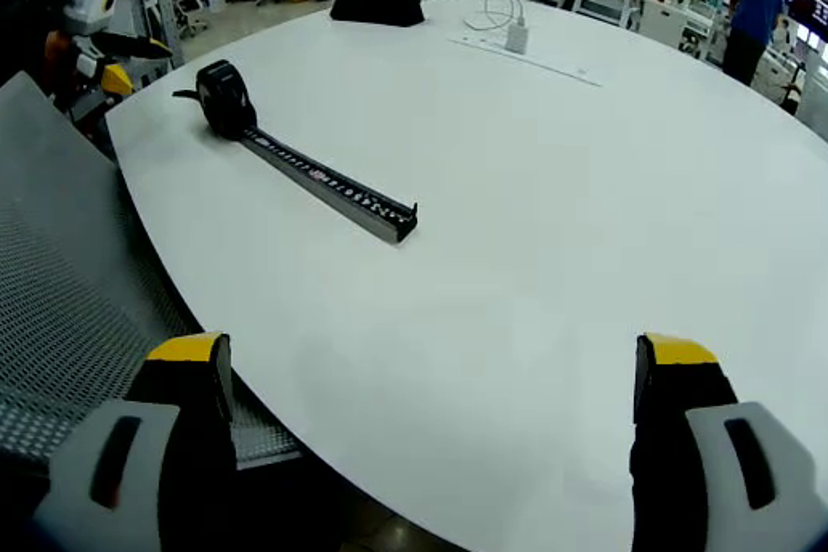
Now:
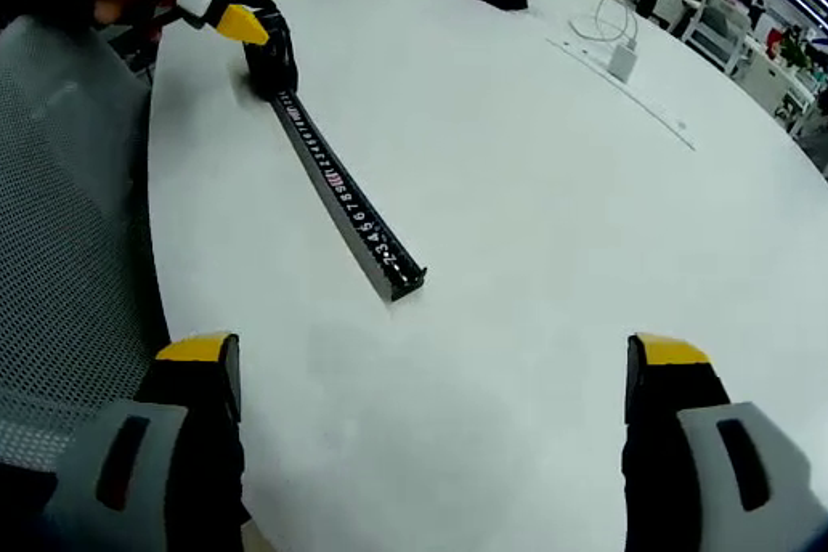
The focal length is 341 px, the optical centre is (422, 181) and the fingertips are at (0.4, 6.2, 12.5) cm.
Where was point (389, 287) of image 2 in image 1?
[394, 231]
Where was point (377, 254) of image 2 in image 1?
[374, 211]
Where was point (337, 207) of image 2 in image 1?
[326, 193]
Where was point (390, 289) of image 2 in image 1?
[395, 232]
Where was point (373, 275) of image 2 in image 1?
[373, 227]
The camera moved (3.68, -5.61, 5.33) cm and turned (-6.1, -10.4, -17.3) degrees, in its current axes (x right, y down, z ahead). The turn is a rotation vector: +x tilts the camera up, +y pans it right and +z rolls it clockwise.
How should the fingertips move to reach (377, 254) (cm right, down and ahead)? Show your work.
Match in image 1: (374, 211)
Lens distortion: small
With the camera's turn undone = (374, 211) rotated by (6.1, 10.4, 17.3) degrees = (434, 169)
Disparity in y = 169 - 254 = -85 px
Pixels from centre = 169 - 181 = -12 px
Depth = (focal length × move down - pixels from centre × move ahead) / disparity = (341 × (-5.61) - (-12) × 5.33) / (-85) = (-1913.01 - (-63.96)) / (-85) = -1849.05 / (-85) = 21.8 cm
Right of the camera = (x - centre x) × depth / focal length = (377 - 422) × 21.8 / 341 = -2.9 cm
Down from the camera = (y - centre y) × depth / focal length = (254 - 181) × 21.8 / 341 = 4.7 cm
From the fingertips = (right, down, depth) - fingertips = (-2.9, 4.7, 21.8) - (0.4, 6.2, 12.5) = (-3.3, -1.5, 9.3) cm
Would closing now pinch that exact spot? no
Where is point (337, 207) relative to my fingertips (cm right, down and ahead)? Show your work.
Match in image 1: (326, 193)
Lens distortion: small
With the camera's turn undone = (326, 193) rotated by (6.1, 10.4, 17.3) degrees = (395, 138)
Disparity in y = 138 - 207 = -69 px
Pixels from centre = 138 - 181 = -43 px
Depth = (focal length × move down - pixels from centre × move ahead) / disparity = (341 × (-5.61) - (-43) × 5.33) / (-69) = (-1913.01 - (-229.19)) / (-69) = -1683.82 / (-69) = 24.4 cm
Right of the camera ≈ -6.2 cm
Down from the camera ≈ 1.9 cm
From the fingertips = (right, down, depth) - fingertips = (-6.2, 1.9, 24.4) - (0.4, 6.2, 12.5) = (-6.6, -4.3, 11.9) cm
Would closing now pinch that exact spot? no
